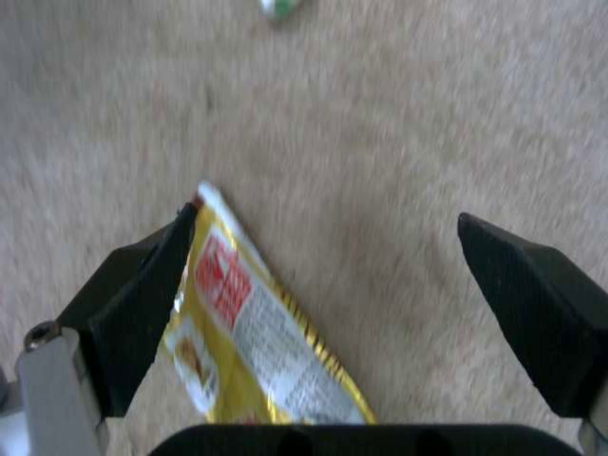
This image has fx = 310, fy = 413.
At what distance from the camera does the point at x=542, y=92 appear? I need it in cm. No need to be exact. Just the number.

19

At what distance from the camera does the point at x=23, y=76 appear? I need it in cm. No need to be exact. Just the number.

15

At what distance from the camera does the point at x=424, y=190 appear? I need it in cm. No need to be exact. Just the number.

18

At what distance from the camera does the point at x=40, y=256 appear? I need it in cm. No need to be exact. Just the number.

14

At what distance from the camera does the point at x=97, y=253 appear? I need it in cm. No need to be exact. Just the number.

15

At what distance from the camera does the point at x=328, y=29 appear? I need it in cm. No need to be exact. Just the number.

17

